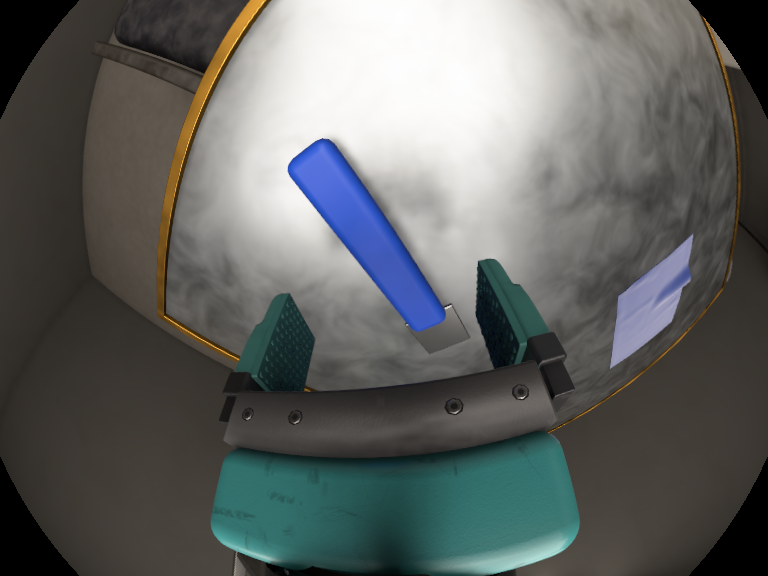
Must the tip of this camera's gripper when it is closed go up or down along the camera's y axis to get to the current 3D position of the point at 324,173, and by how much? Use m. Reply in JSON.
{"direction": "up", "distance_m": 0.074}

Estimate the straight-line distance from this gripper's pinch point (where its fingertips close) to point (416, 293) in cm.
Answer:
6.0

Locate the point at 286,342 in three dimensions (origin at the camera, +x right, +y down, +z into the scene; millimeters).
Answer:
(-46, 26, 112)

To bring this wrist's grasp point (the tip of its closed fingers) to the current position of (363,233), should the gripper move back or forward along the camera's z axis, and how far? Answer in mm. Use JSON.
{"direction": "forward", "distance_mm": 25}

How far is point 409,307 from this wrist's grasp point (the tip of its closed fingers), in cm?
6.7

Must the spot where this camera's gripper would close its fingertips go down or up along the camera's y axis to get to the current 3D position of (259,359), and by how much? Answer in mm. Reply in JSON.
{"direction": "down", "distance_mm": 20}

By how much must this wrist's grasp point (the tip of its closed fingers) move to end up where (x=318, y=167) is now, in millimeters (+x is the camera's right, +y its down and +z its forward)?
(-39, -77, -2)

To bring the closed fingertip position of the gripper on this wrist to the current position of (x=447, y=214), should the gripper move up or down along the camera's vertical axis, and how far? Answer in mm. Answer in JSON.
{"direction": "up", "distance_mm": 60}

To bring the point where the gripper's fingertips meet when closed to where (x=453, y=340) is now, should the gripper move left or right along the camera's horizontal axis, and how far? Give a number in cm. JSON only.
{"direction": "right", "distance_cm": 6.9}

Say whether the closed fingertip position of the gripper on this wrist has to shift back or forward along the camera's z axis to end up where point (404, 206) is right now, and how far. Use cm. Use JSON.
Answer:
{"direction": "forward", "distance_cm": 3.2}

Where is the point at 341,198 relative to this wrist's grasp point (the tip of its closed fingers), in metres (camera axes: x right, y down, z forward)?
(-0.026, -0.062, 0.010)

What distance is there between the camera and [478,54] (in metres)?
0.097

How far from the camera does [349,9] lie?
8.0cm

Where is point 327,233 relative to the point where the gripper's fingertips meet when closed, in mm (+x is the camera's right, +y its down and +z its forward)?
(-42, -48, 45)

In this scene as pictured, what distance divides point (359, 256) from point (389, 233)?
0.084 ft

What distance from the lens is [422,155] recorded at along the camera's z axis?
14.1cm

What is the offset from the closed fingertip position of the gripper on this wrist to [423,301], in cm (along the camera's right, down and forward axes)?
(2.9, 0.1, 6.0)

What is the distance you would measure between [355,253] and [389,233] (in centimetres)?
2.6

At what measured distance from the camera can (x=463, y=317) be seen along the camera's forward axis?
0.229m

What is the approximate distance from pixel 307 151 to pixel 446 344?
0.212 m
